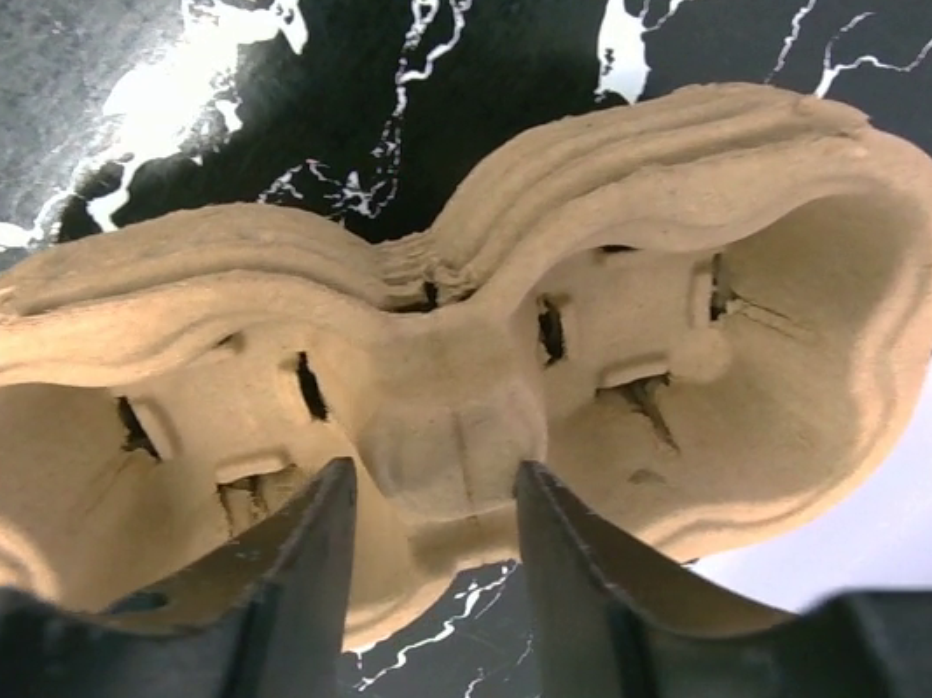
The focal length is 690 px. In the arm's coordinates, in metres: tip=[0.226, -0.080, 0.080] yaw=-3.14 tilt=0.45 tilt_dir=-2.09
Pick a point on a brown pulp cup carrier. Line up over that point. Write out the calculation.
Brown pulp cup carrier: at (677, 298)
Where the gripper would land: (434, 472)
Gap right in the image ~ 0.070 m
Gap up in the image ~ 0.024 m
Image right, in the arm's axes = (cos(yaw), sin(yaw)) = (cos(-3.14), sin(-3.14)) = (-1.000, -0.002)
Image up, in the arm's axes = (-sin(yaw), cos(yaw)) = (0.002, -1.000)
Move = gap right * image right + gap up * image up = 0.070 * (-1.000, -0.002) + 0.024 * (0.002, -1.000) = (-0.070, -0.024) m
Goal = tip + move = (0.226, -0.080) + (-0.070, -0.024) = (0.156, -0.104) m
Length of the move = sqrt((-0.070)**2 + (-0.024)**2) = 0.074 m
Already lined up (within 0.02 m)? 0.074 >= 0.02, so no
